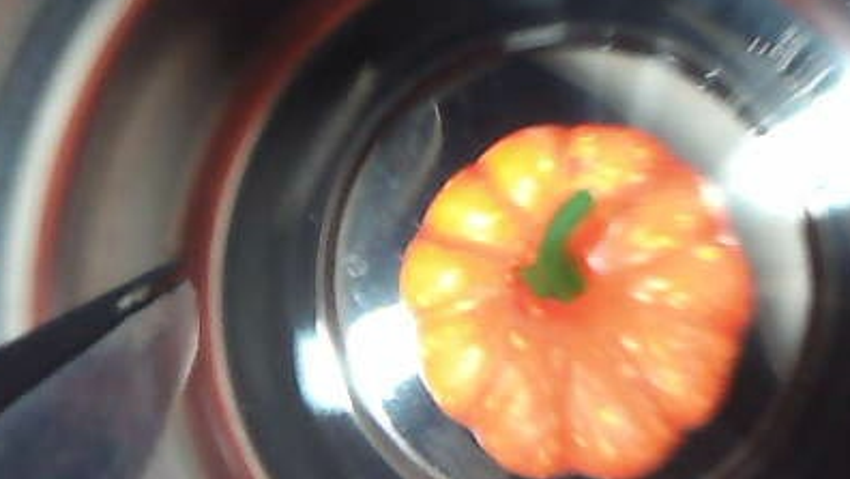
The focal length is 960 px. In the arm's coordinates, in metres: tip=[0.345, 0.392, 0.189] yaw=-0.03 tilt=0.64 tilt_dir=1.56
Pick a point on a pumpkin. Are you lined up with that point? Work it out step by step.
Pumpkin: at (576, 301)
Where the gripper would land, going straight down: (534, 313)
Error right in the image ≈ 0.008 m
Error up in the image ≈ 0.002 m
Image right, in the arm's axes = (cos(yaw), sin(yaw)) = (cos(-0.03), sin(-0.03)) = (1.000, -0.030)
Image up, in the arm's axes = (-sin(yaw), cos(yaw)) = (0.030, 1.000)
Move = error right · image right + error up · image up = 0.008 · (1.000, -0.030) + 0.002 · (0.030, 1.000) = (0.008, 0.002) m
Goal = tip + move = (0.345, 0.392) + (0.008, 0.002) = (0.353, 0.394) m
Length of the move = √(0.008² + 0.002²) = 0.008 m
Lined up (within 0.02 m)? 0.008 < 0.02, so yes
